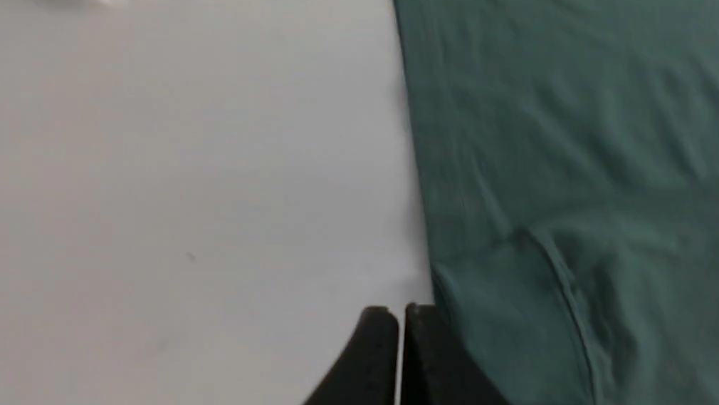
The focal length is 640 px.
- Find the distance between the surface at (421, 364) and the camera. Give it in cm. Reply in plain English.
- About 9.3 centimeters.
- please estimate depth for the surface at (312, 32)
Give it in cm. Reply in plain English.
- It's roughly 42.5 centimeters from the lens.
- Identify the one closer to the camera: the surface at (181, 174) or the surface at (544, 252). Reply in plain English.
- The surface at (544, 252) is in front.
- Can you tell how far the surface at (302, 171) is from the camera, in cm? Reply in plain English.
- The surface at (302, 171) sits about 36.8 centimeters away.
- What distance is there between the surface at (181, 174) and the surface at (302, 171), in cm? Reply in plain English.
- About 7.0 centimeters.
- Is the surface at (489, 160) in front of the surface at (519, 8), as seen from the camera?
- Yes.
